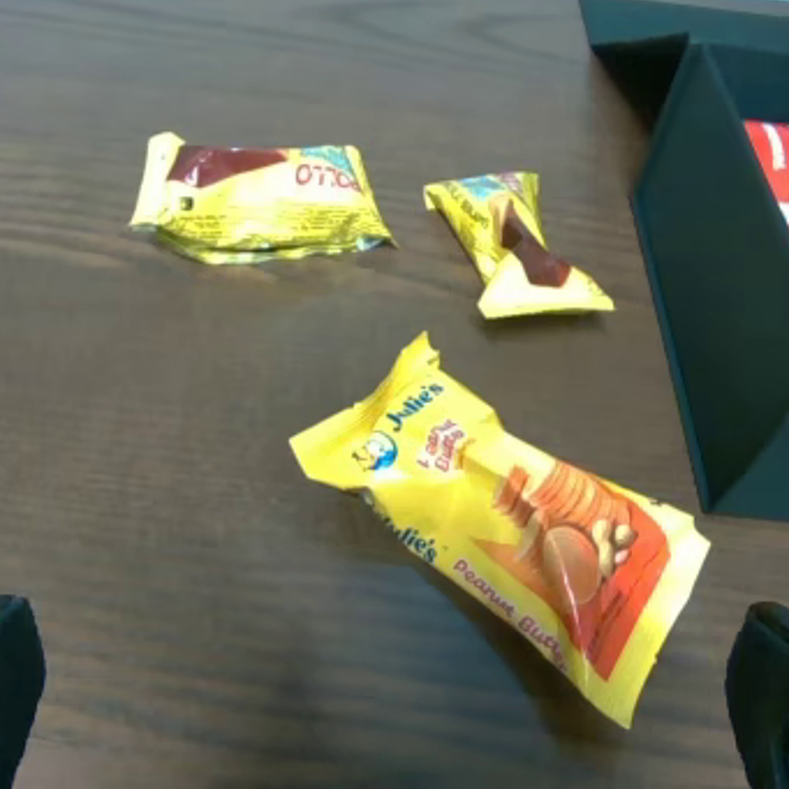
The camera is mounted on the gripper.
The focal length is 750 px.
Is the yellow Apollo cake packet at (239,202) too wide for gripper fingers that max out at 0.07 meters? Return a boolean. false
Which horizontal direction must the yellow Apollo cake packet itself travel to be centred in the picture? right
